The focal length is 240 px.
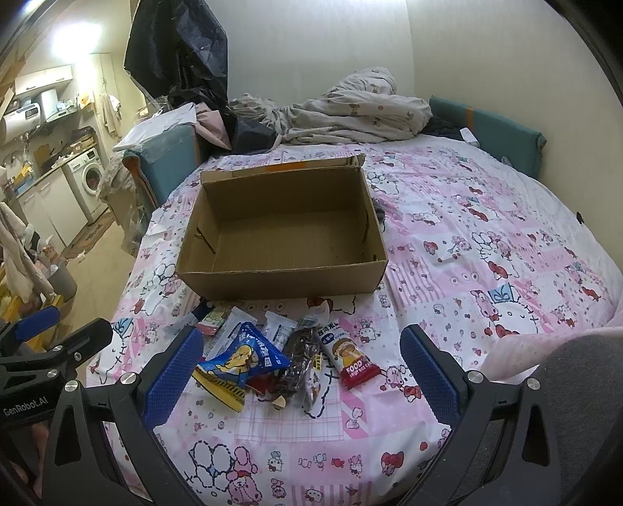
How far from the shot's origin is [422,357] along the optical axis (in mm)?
83

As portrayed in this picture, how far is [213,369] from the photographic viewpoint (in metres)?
0.22

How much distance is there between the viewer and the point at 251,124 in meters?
0.99

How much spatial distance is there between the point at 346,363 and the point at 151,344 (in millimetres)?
296

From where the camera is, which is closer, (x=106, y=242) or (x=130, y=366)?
(x=130, y=366)

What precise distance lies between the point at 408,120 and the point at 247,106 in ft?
2.71

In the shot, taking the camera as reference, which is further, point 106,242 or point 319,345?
point 106,242

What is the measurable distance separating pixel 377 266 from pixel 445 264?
171mm

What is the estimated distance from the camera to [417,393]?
0.723 ft

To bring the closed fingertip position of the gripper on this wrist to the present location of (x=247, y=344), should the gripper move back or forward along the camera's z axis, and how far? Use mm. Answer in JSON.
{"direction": "forward", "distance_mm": 114}

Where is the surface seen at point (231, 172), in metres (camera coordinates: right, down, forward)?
(-0.175, -0.215, 0.550)

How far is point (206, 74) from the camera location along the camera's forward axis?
887 millimetres

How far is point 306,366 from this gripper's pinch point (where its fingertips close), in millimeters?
149

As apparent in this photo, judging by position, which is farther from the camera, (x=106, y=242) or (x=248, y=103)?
(x=106, y=242)

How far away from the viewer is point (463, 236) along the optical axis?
15.71 inches

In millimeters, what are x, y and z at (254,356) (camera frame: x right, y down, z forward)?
(-51, 103, 237)

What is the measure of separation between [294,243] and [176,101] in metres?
1.15

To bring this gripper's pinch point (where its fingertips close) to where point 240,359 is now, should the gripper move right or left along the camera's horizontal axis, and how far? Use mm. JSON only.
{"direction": "left", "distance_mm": 65}

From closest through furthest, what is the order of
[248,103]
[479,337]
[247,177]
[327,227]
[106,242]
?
1. [479,337]
2. [247,177]
3. [327,227]
4. [248,103]
5. [106,242]

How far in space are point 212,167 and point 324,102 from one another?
63.6 cm

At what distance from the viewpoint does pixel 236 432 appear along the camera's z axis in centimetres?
21.0

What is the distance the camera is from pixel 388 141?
97.0 centimetres

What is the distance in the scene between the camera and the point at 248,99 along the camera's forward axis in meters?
1.06

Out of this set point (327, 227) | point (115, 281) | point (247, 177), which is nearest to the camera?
point (247, 177)

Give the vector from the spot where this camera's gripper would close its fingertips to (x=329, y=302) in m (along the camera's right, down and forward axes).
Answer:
(0.042, 0.029, 0.229)

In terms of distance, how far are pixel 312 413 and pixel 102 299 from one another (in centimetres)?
147.4

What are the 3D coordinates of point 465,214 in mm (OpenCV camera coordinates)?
(387, -106, 465)
